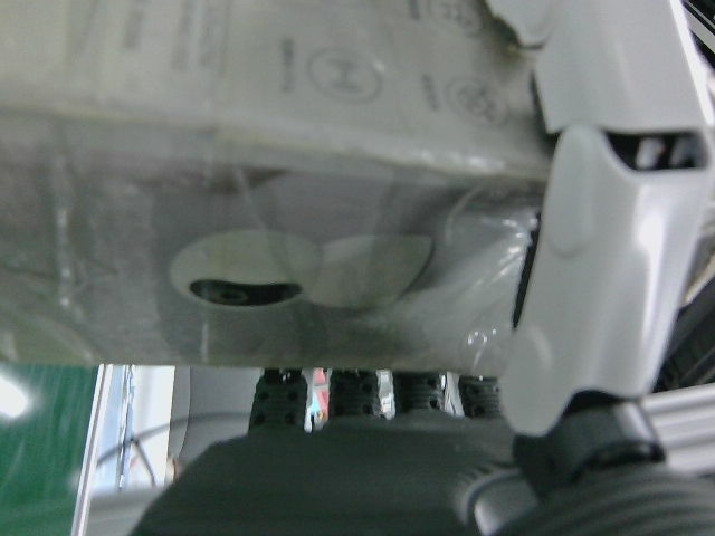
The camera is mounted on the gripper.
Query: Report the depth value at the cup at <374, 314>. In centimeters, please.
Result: No cup in view, so I can't say.
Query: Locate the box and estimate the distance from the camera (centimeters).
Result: <279, 166>, 8.5 cm
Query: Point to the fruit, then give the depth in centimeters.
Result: I can't see the fruit here.
